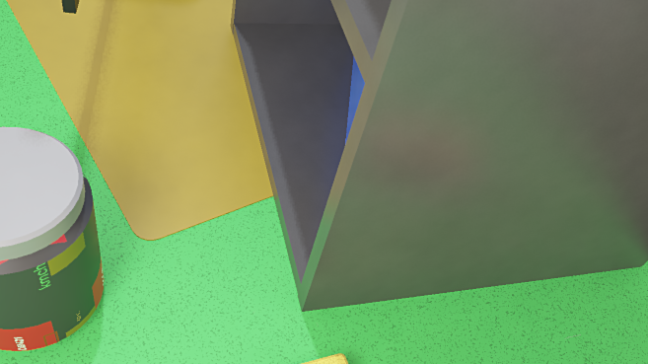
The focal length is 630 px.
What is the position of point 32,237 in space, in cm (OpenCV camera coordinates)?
(-13.8, 2.6, 30.0)

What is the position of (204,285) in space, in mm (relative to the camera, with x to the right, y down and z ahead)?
(-80, 69, 422)

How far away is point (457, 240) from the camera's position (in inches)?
15.64

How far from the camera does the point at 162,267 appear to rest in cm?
42.5

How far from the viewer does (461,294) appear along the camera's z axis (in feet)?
1.503

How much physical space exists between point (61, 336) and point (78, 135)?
0.173 metres

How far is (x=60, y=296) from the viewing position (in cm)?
34.2

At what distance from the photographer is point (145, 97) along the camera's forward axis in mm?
523

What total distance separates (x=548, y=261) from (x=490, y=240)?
0.076 m

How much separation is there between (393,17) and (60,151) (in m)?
0.191

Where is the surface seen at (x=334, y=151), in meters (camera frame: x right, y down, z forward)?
(0.009, -0.024, 0.507)

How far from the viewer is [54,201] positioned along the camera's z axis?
313 mm

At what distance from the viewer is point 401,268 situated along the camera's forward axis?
40.9 centimetres

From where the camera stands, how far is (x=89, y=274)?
1.177 ft

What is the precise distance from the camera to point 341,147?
0.511m
